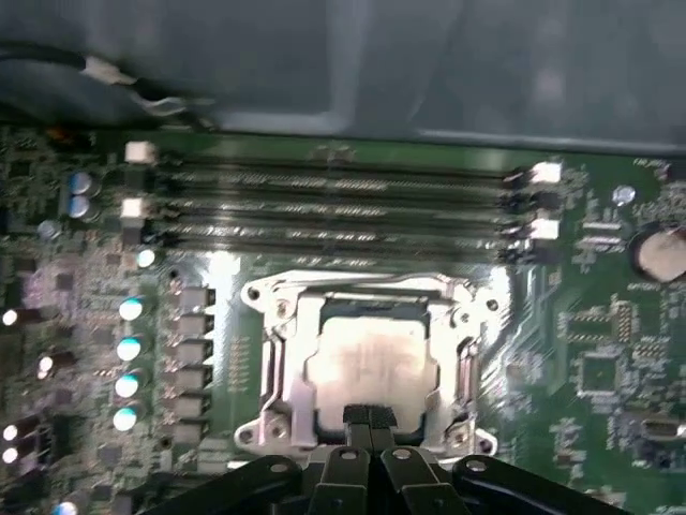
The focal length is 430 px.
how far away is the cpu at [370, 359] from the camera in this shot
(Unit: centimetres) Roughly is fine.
Around 16 centimetres.
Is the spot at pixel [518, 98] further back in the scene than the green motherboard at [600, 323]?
No.
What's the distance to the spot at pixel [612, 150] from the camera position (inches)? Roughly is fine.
Around 7 inches.
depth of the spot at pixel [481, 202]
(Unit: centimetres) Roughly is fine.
Around 17 centimetres.
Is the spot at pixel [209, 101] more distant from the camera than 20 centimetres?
No.
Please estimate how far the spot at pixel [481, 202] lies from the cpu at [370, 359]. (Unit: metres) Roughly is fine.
Around 0.08 metres.
